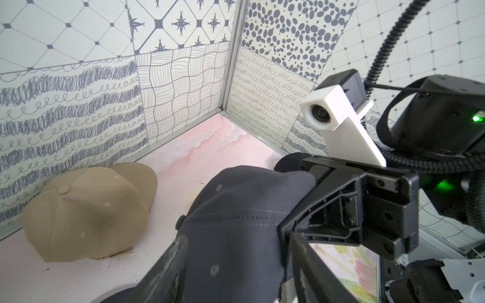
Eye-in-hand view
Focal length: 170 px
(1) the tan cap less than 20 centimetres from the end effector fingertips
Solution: No
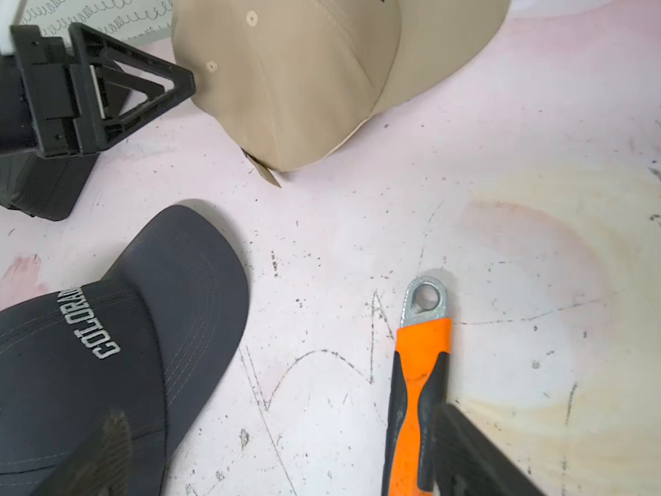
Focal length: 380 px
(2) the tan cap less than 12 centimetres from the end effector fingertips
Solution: No
